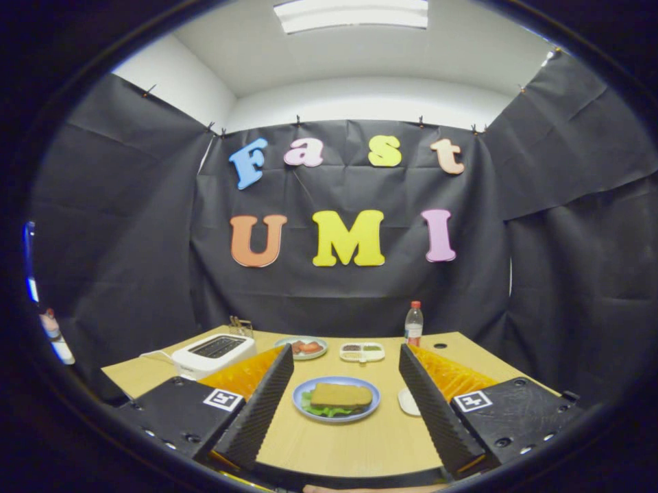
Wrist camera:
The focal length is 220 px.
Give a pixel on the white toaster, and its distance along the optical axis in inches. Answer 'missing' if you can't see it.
<212, 353>, 13.7 inches
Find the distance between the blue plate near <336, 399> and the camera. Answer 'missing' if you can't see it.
around 13.6 inches
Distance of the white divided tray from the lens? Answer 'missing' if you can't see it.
around 27.4 inches
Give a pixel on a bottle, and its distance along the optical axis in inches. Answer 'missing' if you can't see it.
<414, 323>, 26.1 inches
